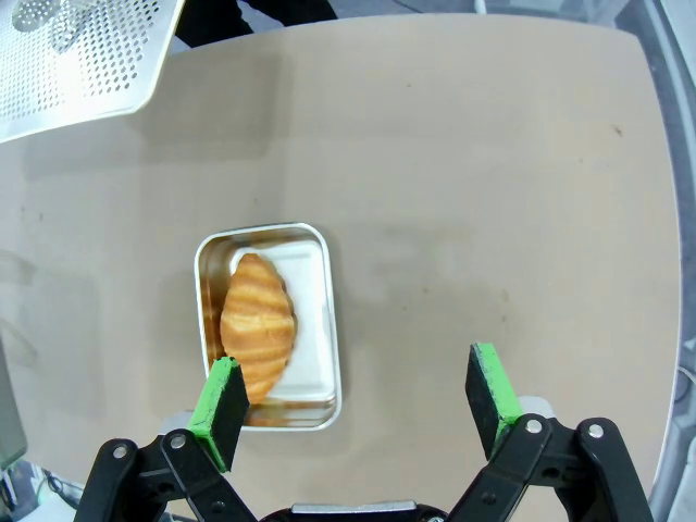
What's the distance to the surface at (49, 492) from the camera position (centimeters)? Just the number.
60.1

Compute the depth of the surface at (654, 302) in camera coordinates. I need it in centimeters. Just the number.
33.8

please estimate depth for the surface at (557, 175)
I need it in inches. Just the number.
13.9

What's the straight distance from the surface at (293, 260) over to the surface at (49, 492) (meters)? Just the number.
0.837

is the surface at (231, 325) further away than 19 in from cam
nope

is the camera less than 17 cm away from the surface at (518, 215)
nope

